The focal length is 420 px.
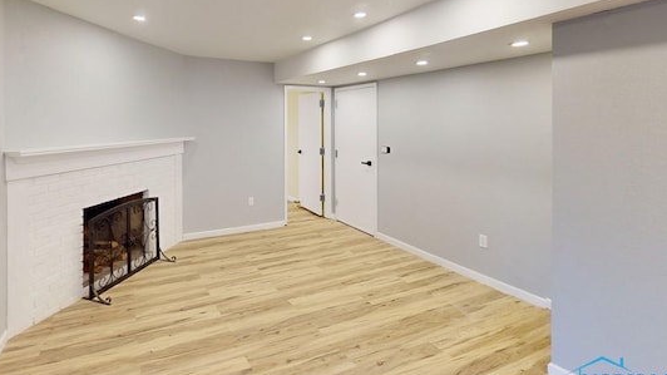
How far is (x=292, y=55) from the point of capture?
5.03 metres

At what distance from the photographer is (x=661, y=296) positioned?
2.03 metres

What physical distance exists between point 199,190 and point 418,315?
331 centimetres

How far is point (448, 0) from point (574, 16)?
810 millimetres

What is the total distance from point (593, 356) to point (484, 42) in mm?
2006

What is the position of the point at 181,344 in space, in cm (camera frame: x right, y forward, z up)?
(-102, 273, -105)

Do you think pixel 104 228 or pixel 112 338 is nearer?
pixel 112 338

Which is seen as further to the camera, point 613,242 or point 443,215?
point 443,215

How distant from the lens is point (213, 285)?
3.78m

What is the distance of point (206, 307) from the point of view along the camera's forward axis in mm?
3294

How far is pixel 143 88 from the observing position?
4.25 m

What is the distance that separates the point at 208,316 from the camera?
3.14 meters

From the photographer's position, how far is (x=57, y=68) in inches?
120

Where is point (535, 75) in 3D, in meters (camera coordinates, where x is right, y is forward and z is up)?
(1.58, 3.38, 0.87)

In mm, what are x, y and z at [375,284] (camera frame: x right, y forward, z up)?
(385, 3903, -898)

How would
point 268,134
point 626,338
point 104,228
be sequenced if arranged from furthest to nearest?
point 268,134 > point 104,228 > point 626,338

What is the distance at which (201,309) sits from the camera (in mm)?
3269

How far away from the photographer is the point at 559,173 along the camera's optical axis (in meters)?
2.40

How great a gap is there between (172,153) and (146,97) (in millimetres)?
783

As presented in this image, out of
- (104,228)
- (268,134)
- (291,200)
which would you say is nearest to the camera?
(104,228)

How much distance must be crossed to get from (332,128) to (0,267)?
4.60 metres

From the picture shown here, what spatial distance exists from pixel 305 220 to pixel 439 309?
137 inches

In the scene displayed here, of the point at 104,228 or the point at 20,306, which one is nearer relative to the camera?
the point at 20,306
